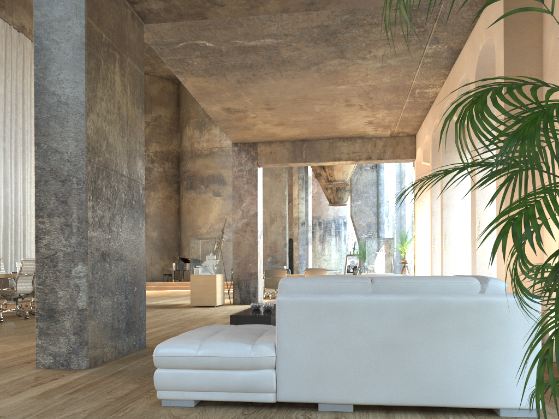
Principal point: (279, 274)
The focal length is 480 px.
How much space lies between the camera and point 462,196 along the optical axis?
8027 millimetres

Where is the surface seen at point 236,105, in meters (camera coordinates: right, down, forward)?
(-0.80, -3.12, 8.84)

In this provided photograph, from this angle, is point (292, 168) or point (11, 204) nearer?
point (11, 204)

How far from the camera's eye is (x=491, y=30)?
17.7 ft

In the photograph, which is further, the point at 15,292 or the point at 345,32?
the point at 15,292

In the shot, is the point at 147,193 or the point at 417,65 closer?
the point at 417,65

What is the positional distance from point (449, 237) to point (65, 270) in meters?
6.26

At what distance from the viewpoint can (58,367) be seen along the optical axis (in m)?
3.77

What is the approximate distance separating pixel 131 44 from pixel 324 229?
20.3 metres

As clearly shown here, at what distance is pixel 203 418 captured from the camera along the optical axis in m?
2.46

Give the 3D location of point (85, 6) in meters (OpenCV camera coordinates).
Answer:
(-1.51, -2.09, 3.74)

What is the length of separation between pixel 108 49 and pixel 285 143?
7446 millimetres

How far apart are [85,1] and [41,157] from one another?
1.26 metres

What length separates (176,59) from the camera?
6.96 metres

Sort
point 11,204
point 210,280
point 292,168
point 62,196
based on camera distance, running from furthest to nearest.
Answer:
point 292,168 → point 11,204 → point 210,280 → point 62,196

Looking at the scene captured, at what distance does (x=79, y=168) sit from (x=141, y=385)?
1785 mm

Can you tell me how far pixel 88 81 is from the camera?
3763 mm

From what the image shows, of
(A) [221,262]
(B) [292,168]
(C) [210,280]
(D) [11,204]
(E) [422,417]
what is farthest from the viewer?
(A) [221,262]

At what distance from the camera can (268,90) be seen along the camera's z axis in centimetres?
816

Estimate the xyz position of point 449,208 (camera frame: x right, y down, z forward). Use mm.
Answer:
(2844, -1102, 8050)

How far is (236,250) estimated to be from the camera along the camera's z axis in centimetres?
1143

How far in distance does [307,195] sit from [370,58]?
12.3 meters

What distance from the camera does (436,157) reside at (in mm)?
9012
